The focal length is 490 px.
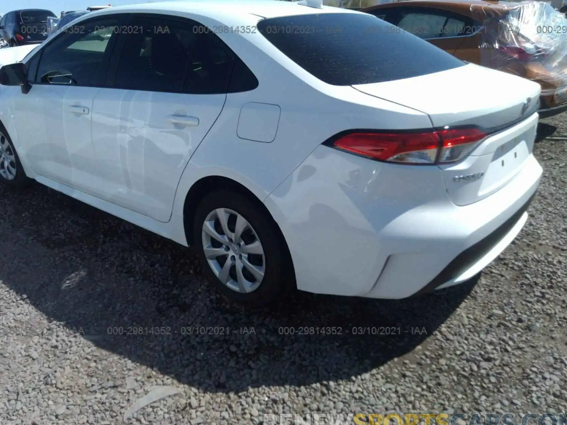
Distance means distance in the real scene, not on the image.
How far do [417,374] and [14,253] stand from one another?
289 centimetres

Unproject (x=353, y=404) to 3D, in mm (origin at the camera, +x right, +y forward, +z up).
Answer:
(319, 2235, -874)

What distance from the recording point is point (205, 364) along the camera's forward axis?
2.47m

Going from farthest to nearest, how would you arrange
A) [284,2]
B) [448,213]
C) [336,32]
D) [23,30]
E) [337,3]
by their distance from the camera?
[337,3] > [23,30] > [284,2] > [336,32] > [448,213]

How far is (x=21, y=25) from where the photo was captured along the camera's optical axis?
42.4 feet

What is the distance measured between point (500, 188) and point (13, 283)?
3003 mm

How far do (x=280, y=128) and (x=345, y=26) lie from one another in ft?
3.31

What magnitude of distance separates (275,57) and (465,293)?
1810 mm

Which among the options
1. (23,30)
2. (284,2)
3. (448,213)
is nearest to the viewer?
(448,213)

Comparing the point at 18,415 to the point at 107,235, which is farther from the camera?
the point at 107,235

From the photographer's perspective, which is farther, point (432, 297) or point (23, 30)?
point (23, 30)

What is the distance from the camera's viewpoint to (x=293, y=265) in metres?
2.55

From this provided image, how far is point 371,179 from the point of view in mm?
2131

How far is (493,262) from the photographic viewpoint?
3312 millimetres

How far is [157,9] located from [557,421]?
122 inches

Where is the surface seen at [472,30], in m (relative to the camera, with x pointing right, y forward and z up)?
(2.20, 5.69, 2.12)

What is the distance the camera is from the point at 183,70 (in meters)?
2.87

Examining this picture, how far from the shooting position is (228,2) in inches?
122

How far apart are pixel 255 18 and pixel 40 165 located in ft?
7.76

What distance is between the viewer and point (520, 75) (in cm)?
529

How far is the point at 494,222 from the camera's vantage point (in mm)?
2350

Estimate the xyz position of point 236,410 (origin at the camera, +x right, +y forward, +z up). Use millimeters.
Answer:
(-211, 2207, -899)
